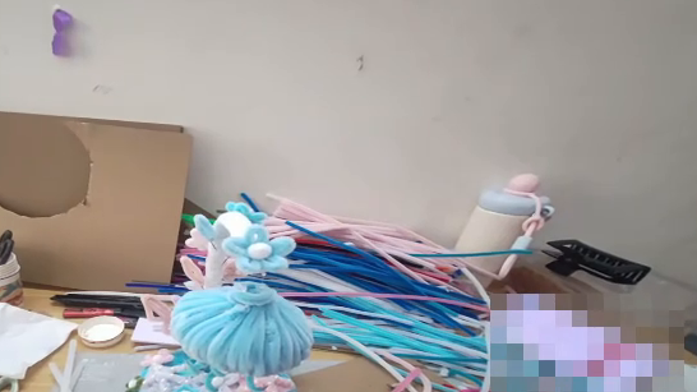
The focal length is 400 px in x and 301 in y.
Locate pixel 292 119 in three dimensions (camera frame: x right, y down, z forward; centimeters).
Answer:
(-7.9, -13.0, 59.4)

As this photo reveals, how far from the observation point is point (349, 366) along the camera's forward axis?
0.44m

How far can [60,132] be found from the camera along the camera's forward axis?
18.39 inches

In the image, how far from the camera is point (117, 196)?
0.49 meters

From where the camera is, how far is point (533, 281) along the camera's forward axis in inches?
28.06

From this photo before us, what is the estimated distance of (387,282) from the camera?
57.7 centimetres

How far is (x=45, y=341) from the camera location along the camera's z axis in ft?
1.13

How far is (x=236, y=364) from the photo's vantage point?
0.706ft

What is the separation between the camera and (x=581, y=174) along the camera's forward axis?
0.75 meters

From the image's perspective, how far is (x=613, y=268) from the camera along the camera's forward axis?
26.25 inches
